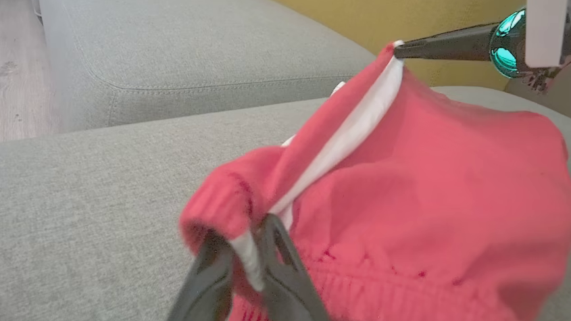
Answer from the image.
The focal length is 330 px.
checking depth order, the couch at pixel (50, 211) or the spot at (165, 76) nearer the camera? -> couch at pixel (50, 211)
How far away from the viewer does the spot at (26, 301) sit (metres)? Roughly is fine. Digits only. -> 0.11
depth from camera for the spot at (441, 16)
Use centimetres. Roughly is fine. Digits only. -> 65
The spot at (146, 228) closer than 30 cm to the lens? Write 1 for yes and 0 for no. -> 1
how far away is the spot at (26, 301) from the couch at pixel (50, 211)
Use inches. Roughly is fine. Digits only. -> 2
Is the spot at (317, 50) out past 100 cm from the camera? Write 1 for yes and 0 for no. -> 0
